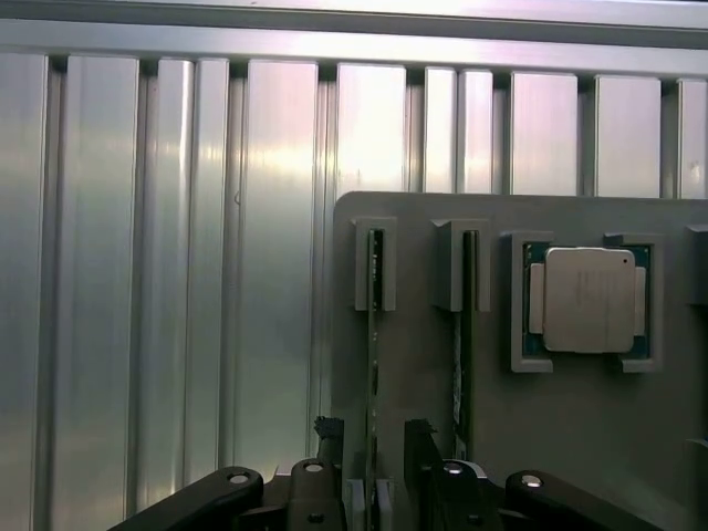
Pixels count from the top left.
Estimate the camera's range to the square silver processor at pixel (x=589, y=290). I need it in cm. 17.6 cm
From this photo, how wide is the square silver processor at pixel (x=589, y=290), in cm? 3.8 cm
